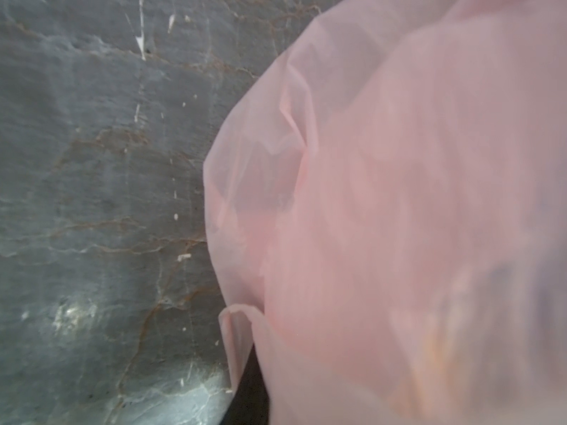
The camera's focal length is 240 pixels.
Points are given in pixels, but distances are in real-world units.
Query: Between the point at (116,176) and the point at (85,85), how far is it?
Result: 2.7 centimeters
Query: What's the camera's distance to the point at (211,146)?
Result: 8.8 centimeters
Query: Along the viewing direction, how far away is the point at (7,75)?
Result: 6.3 centimeters
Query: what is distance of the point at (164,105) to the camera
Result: 8.0 centimeters
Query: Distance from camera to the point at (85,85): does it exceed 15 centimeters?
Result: no
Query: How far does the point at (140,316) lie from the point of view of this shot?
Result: 8.6 centimeters
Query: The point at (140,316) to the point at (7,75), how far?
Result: 7.9 centimeters
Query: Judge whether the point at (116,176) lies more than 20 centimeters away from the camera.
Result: no
